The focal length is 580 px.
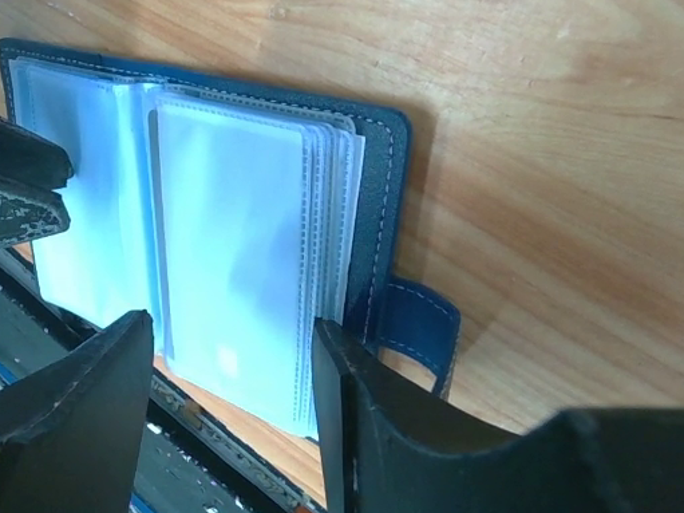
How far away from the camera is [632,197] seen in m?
0.116

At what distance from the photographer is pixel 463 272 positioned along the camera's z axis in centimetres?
13.9

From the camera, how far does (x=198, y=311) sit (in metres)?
0.171

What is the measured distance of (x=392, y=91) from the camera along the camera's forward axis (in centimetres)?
13.0

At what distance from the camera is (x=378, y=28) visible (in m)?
0.126

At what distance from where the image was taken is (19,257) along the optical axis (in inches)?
10.04

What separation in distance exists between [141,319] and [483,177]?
0.086m

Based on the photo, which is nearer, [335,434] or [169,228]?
[335,434]

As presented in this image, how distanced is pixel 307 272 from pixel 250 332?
0.031 metres

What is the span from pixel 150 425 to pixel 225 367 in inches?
3.59

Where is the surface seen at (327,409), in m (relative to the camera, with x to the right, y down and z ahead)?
(-0.003, 0.031, 0.116)

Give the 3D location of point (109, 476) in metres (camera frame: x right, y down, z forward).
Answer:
(-0.043, 0.041, 0.101)

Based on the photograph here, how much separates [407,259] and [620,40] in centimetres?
6.2

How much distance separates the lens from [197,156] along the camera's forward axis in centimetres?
14.9

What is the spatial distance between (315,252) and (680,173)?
0.074m

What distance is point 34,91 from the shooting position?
0.181m

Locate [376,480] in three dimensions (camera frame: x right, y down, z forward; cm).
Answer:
(0.4, 2.8, 7.4)

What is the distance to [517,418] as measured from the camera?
148mm

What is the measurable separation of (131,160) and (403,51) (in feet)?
0.286

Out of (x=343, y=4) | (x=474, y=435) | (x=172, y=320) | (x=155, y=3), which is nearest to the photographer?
(x=474, y=435)

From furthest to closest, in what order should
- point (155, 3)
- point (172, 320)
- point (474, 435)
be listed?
point (172, 320) > point (155, 3) > point (474, 435)

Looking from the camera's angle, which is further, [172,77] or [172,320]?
[172,320]

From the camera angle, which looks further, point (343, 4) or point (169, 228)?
point (169, 228)
